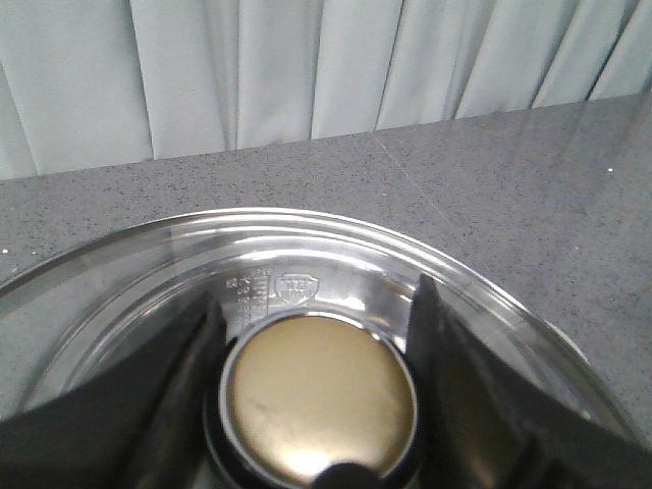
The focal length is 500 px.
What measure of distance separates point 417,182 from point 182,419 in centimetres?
51.4

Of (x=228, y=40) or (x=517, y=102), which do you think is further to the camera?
(x=517, y=102)

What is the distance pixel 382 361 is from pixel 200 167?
48.7 cm

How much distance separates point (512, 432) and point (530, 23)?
68.2cm

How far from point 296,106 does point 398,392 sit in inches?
20.77

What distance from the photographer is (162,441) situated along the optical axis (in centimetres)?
7.9

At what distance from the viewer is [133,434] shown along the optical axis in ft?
0.225

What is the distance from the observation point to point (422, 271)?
0.692 ft

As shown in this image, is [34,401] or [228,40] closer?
[34,401]

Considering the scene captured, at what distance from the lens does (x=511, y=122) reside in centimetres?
71.4

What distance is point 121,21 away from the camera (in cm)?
45.1

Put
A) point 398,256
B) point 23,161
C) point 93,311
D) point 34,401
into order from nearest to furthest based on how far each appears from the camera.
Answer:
point 34,401 → point 93,311 → point 398,256 → point 23,161

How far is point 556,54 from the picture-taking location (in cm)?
70.1

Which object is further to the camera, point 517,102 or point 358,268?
point 517,102

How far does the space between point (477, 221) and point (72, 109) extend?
422 mm

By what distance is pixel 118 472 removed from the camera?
0.209 feet

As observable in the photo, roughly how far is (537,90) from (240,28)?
462mm

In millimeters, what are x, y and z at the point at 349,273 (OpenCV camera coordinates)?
(10, 23, 221)

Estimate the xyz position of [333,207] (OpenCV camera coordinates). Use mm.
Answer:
(7, -16, 529)

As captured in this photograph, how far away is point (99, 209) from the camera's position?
0.487m

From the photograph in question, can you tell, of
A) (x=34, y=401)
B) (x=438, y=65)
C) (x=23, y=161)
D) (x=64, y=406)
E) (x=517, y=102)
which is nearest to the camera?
(x=64, y=406)

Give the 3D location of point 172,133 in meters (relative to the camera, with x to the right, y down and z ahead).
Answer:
(-0.167, -0.095, 0.543)

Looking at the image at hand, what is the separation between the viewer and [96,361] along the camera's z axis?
0.173 metres
